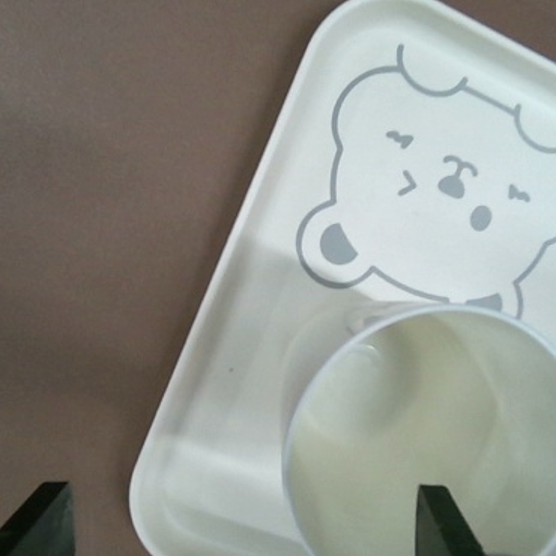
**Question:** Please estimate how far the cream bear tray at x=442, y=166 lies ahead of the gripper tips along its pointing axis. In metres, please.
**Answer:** Looks like 0.060 metres.

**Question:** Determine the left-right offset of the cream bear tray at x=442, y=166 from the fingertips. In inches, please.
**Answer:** Looks like 2.7 inches to the right.

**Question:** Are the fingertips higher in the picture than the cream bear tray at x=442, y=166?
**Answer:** No.

